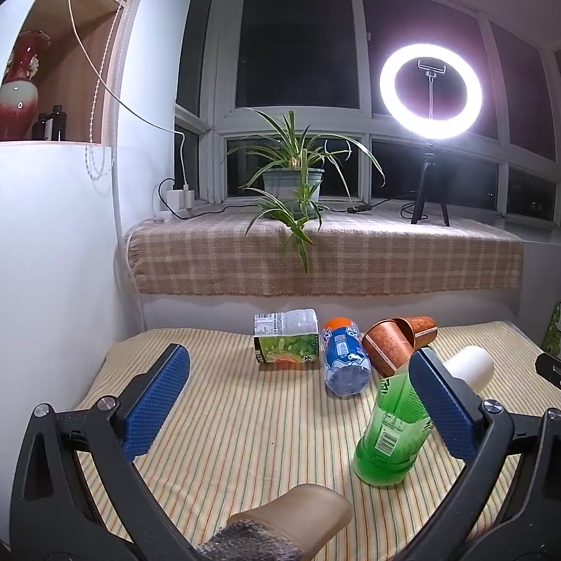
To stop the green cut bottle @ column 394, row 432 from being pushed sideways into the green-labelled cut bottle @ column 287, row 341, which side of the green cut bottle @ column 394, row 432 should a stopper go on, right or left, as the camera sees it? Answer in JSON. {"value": "left"}
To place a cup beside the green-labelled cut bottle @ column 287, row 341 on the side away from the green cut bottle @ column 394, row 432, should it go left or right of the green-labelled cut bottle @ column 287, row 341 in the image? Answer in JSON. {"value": "left"}
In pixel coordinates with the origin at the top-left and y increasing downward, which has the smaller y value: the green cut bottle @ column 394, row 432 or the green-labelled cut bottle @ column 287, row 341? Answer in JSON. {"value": "the green-labelled cut bottle"}
